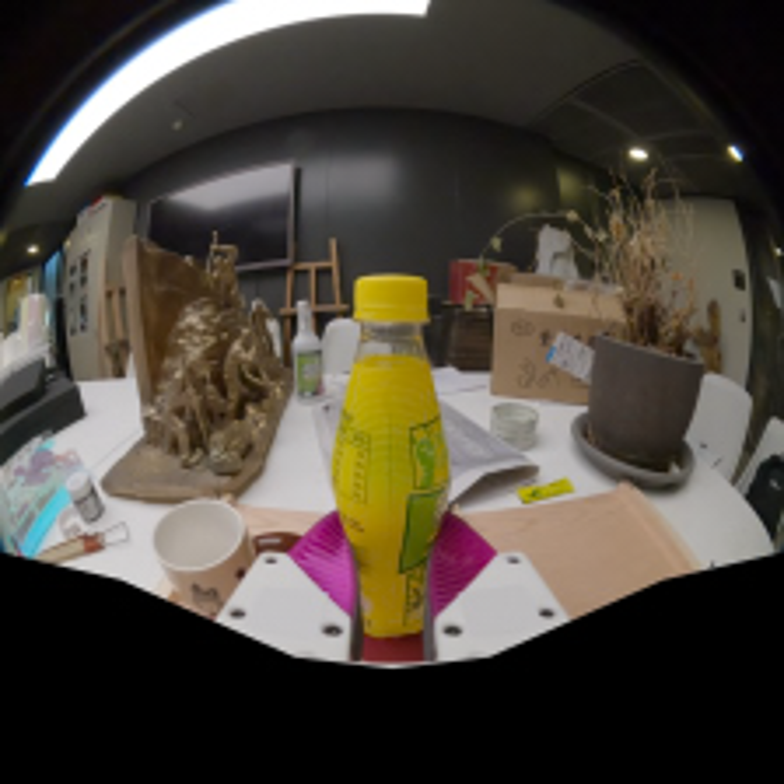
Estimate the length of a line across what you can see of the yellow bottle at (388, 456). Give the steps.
Actual size ≈ 4.1 cm
Opposite edges: (334, 456), (446, 456)
Apparent size = 446 − 334 = 112 px
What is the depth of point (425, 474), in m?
0.10
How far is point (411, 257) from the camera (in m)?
2.18
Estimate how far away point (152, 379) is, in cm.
39.8
